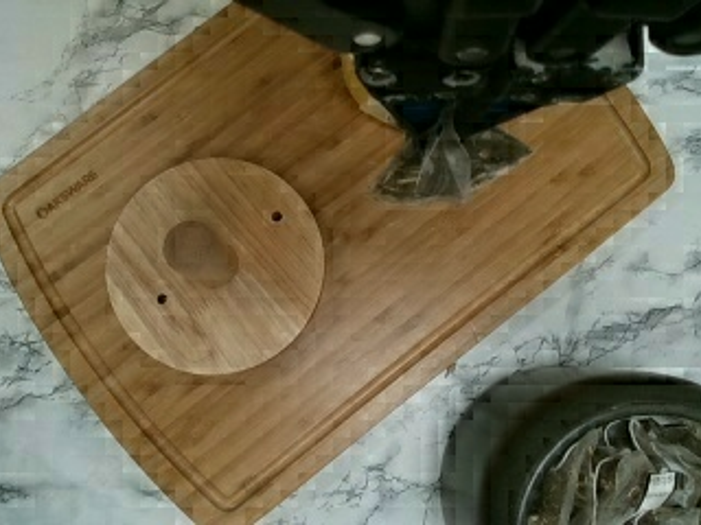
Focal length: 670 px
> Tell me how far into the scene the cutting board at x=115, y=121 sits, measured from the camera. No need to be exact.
Its depth is about 19 in.
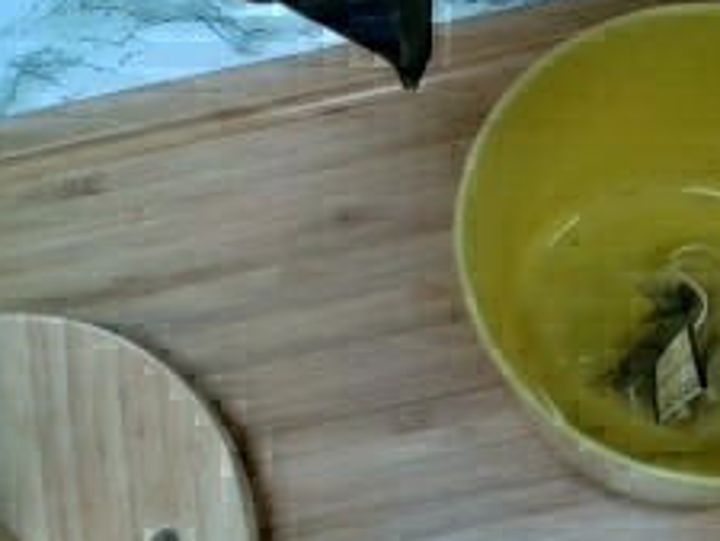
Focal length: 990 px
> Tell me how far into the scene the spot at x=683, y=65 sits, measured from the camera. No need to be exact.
Its depth is about 9 in.
